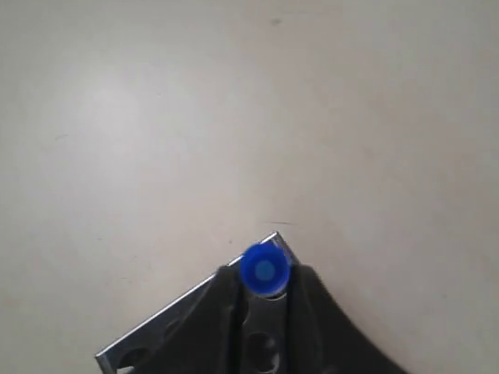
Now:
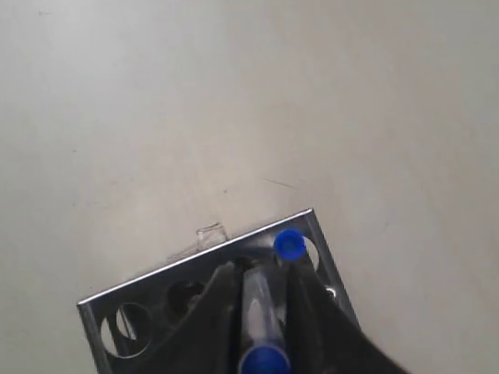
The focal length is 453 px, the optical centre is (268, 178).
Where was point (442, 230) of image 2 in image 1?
[445, 229]
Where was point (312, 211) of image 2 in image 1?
[280, 234]
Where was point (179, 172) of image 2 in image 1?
[189, 235]
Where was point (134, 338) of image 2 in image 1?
out of view
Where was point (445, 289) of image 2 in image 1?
[463, 286]
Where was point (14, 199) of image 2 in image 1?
[60, 291]
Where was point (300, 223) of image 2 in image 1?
[271, 247]
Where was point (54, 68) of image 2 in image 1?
[76, 177]
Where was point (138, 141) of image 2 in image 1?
[151, 218]
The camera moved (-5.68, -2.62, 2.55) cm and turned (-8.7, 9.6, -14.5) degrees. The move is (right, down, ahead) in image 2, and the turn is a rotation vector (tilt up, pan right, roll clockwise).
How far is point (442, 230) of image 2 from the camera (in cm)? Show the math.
Same point in image 1: (445, 229)
Lens distortion: small
With the camera's turn undone = (445, 229) rotated by (8.7, -9.6, 14.5) degrees = (353, 191)
Shift in x = 353 - 442 = -89 px
Pixels from centre = 353 - 268 = 85 px
Depth = (focal length * move right - pixels from centre * move ahead) / shift = (453 * (-5.68) - 85 * 2.55) / (-89) = (-2573.04 - 216.75) / (-89) = -2789.79 / (-89) = 31.3 cm
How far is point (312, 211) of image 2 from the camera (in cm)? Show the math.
Same point in image 1: (280, 234)
Lens distortion: small
With the camera's turn undone = (280, 234) rotated by (8.7, -9.6, 14.5) degrees = (199, 157)
Shift in x = 199 - 312 = -113 px
Pixels from centre = 199 - 268 = -69 px
Depth = (focal length * move right - pixels from centre * move ahead) / shift = (453 * (-5.68) - (-69) * 2.55) / (-113) = (-2573.04 - (-175.95)) / (-113) = -2397.09 / (-113) = 21.2 cm
